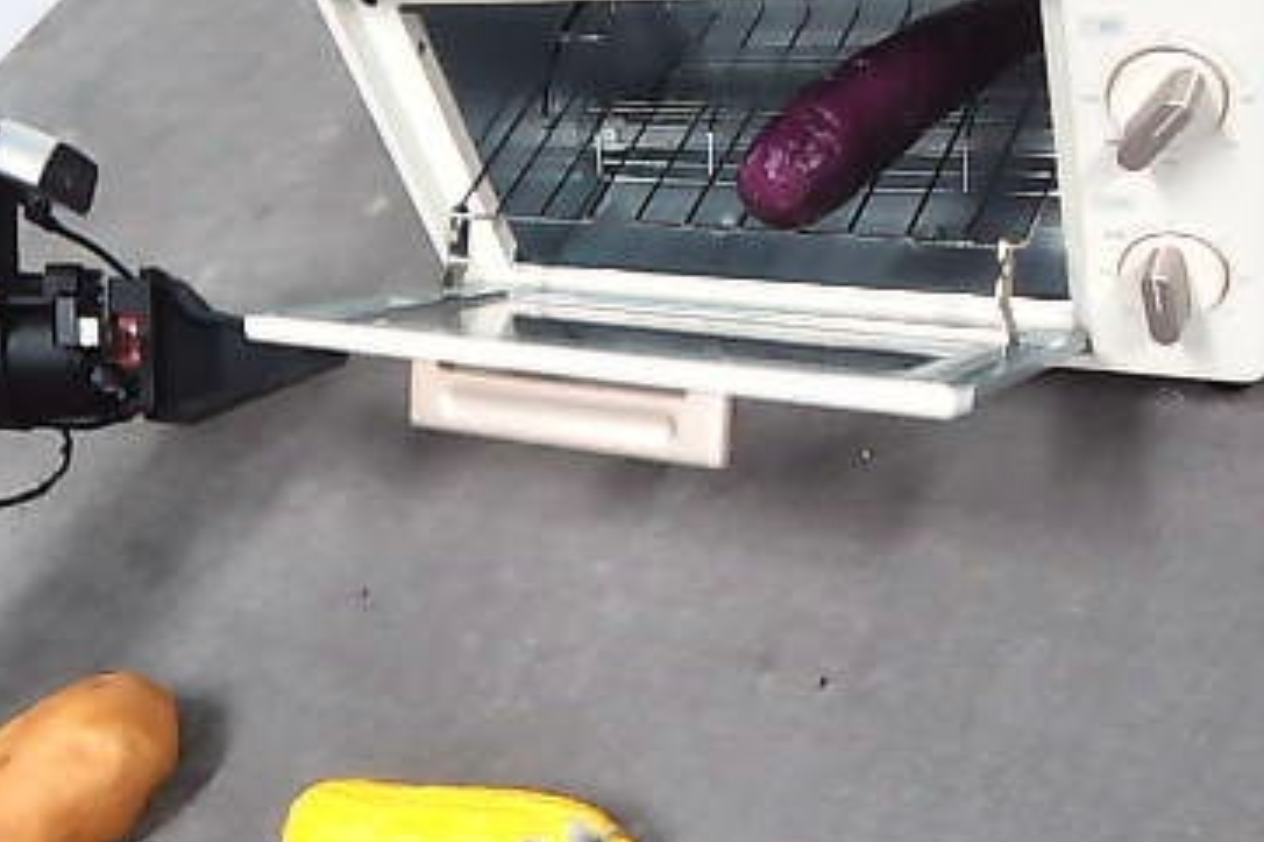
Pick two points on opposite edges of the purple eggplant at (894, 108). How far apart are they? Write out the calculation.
Real size ≈ 3.9 cm
Opposite edges: (853, 57), (919, 139)
Apparent size = √((919 − 853)² + (139 − 57)²) = 105 px
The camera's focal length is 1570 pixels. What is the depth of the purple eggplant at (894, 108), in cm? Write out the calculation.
Depth = focal length × real size / apparent size = 1570 × 3.9 / 105 = 58.3 cm
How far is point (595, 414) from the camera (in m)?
0.589
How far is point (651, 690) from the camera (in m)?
0.607
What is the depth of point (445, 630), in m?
0.659
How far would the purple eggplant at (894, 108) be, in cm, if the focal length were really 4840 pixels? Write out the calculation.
Depth = focal length × real size / apparent size = 4840 × 3.9 / 105 = 179.8 cm
